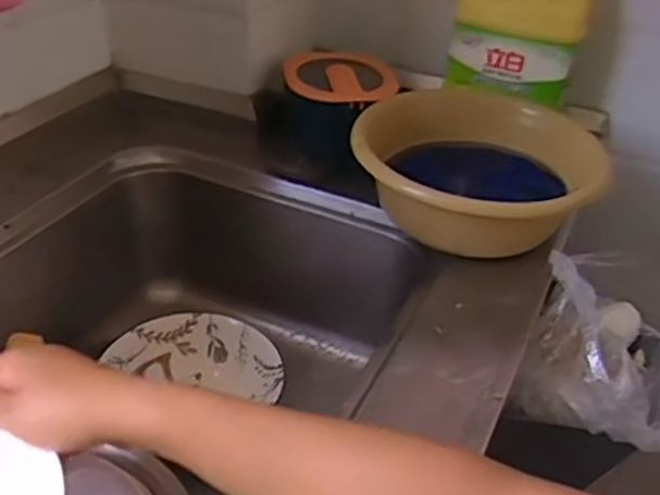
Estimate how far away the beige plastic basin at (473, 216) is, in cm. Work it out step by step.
Opposite edges: (351, 132), (603, 195)
Actual size: about 27.0 cm
Apparent size = sqrt((603 - 351)^2 + (195 - 132)^2) = 260 px
Focal length: about 710 px
Distance from the camera = focal length * actual size / apparent size = 710 * 27.0 / 260 = 73.7 cm
